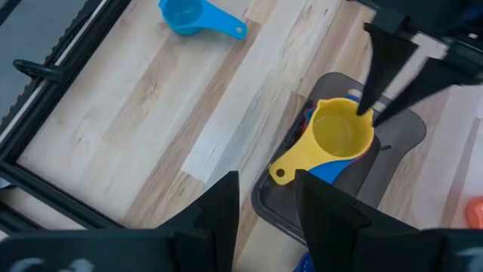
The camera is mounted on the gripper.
What is the projected distance from the fingertips to the yellow cup @ (341, 134) along the approach direction? [millimeters] Digits only.
Answer:
232
State whether the yellow cup @ (341, 134) appears left or right of the gripper.
Answer:
right
